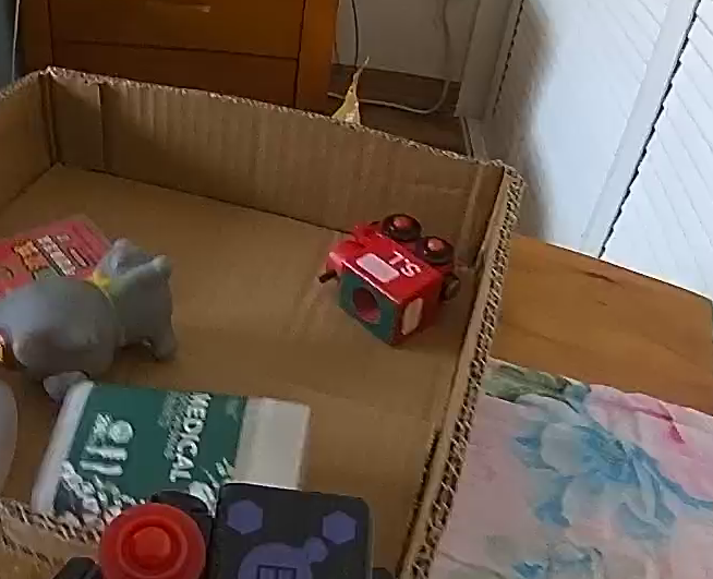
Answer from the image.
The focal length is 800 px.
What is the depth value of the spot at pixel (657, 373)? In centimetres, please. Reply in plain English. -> It's about 36.9cm away.
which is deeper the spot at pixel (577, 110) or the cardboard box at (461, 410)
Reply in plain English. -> Farther: the spot at pixel (577, 110)
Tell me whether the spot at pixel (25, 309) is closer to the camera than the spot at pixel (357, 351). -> yes
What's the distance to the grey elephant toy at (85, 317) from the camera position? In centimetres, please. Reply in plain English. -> Estimated at 26.3cm.
